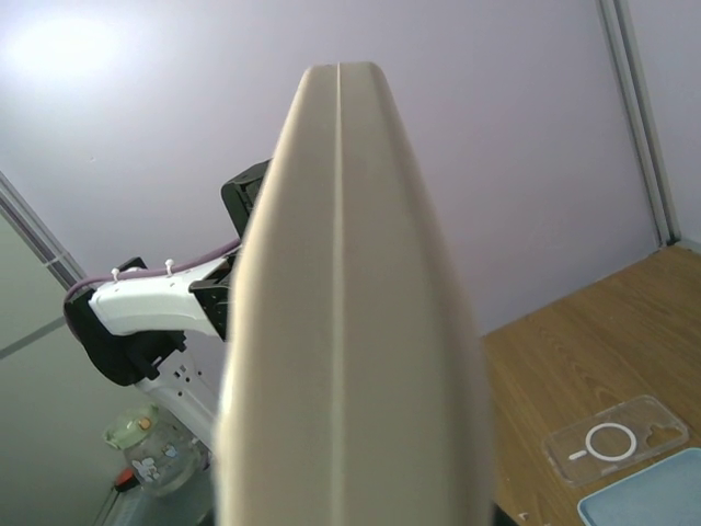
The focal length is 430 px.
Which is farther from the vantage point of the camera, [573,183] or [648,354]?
[573,183]

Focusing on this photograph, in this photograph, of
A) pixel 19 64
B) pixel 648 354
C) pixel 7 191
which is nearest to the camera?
pixel 648 354

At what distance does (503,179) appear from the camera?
2.514 feet

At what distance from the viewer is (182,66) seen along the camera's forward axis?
0.67 meters

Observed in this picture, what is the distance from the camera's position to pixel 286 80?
68.5cm

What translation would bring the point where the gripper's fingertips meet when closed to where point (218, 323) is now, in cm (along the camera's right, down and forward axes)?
(-11.2, 1.6, 26.2)

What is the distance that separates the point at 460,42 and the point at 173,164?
0.51 metres

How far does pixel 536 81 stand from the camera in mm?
711

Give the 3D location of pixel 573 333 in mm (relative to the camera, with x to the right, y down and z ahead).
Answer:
(366, 114, 704)

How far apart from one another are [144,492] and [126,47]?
2.814ft

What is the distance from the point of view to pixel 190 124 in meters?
0.70

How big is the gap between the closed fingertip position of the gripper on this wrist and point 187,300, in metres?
0.31

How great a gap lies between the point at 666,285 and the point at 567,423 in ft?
1.03

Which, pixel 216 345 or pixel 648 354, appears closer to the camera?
pixel 648 354

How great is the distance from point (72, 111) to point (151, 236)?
229 millimetres

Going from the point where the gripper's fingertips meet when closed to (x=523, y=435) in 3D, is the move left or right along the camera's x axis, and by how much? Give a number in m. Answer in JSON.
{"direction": "right", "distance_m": 0.235}

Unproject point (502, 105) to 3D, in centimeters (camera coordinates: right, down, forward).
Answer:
(25.4, -26.9, 72.2)

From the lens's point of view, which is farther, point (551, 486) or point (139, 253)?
point (139, 253)

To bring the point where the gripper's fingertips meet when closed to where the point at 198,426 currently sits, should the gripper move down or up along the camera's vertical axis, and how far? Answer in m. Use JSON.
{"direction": "down", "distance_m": 0.163}

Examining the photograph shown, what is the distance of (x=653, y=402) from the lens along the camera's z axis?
53.7 cm

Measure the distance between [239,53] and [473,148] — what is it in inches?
16.38

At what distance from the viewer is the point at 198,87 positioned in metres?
0.68

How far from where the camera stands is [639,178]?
2.565ft

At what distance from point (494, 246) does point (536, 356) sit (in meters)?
0.22

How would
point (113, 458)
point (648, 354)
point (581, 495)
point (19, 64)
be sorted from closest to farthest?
point (581, 495)
point (648, 354)
point (19, 64)
point (113, 458)

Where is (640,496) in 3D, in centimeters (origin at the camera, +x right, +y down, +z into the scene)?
(30.6, 24.7, 45.1)

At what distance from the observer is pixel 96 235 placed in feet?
2.46
